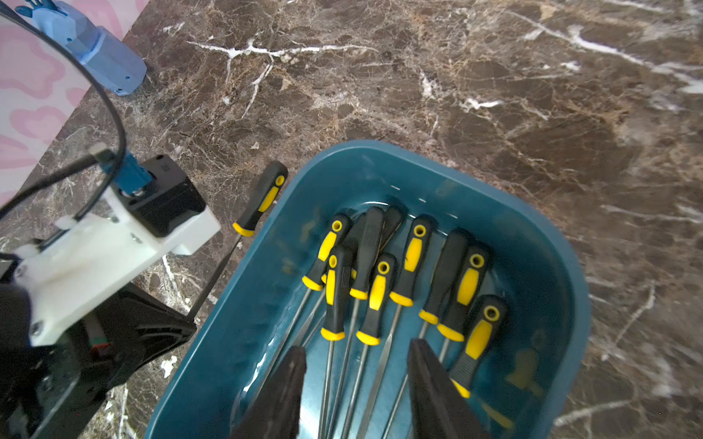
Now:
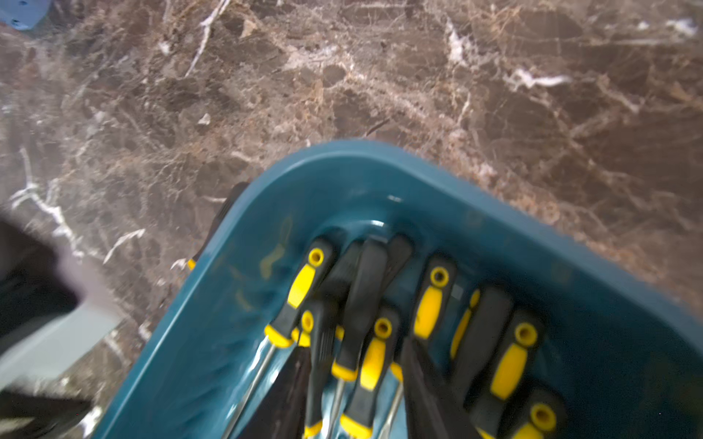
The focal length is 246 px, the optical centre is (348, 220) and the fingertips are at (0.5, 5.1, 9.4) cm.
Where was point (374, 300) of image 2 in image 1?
[376, 245]
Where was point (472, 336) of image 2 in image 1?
[441, 266]
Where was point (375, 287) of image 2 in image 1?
[375, 235]
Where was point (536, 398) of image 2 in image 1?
[487, 303]
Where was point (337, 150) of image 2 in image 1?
[352, 146]
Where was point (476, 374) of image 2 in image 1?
[446, 292]
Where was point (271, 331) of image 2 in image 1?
[307, 280]
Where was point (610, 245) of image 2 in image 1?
[536, 205]
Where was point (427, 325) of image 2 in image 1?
[413, 262]
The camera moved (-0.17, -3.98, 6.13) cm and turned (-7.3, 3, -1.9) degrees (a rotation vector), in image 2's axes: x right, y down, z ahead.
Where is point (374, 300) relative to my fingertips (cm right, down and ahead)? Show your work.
Match in image 1: (376, 245)
Lens distortion: small
Corrected for the turn = (376, 245) rotated by (7.3, -3, 1.9) degrees = (363, 214)
Shift in y = 214 - 300 = -86 px
Pixels from centre = 214 - 220 = -6 px
Depth = (focal length * move down - pixels from centre * move ahead) / shift = (246 * (-3.98) - (-6) * 6.13) / (-86) = (-979.08 - (-36.78)) / (-86) = -942.3 / (-86) = 11.0 cm
Right of the camera ≈ 1.1 cm
Down from the camera ≈ 3.4 cm
From the fingertips = (right, down, depth) - fingertips = (1.1, 3.4, 11.0) - (0.5, 5.1, 9.4) = (0.6, -1.7, 1.6) cm
Would the fingertips close on that exact spot? no
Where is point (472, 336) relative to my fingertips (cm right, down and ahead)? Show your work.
Match in image 1: (441, 266)
Lens distortion: small
Corrected for the turn = (441, 266) rotated by (7.3, -3, 1.9) degrees = (424, 236)
Shift in y = 236 - 336 = -100 px
Pixels from centre = 236 - 220 = 16 px
Depth = (focal length * move down - pixels from centre * move ahead) / shift = (246 * (-3.98) - 16 * 6.13) / (-100) = (-979.08 - 98.08) / (-100) = -1077.16 / (-100) = 10.8 cm
Right of the camera ≈ 5.4 cm
Down from the camera ≈ 4.8 cm
From the fingertips = (right, down, depth) - fingertips = (5.4, 4.8, 10.8) - (0.5, 5.1, 9.4) = (4.9, -0.3, 1.4) cm
Would the fingertips close on that exact spot? maybe
